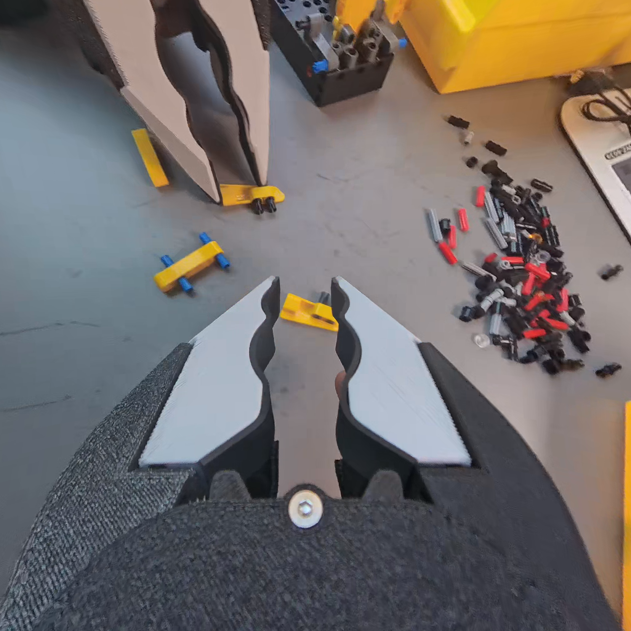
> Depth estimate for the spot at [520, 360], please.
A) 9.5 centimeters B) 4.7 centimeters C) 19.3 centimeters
C)
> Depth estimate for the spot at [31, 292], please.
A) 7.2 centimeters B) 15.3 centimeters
B)
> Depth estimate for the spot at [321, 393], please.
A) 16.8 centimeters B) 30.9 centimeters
A)
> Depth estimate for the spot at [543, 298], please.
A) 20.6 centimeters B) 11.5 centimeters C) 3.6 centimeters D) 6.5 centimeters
A)
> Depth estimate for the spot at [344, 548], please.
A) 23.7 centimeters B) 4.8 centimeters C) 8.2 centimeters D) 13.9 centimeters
B)
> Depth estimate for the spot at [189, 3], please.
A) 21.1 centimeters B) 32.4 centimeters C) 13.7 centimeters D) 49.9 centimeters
C)
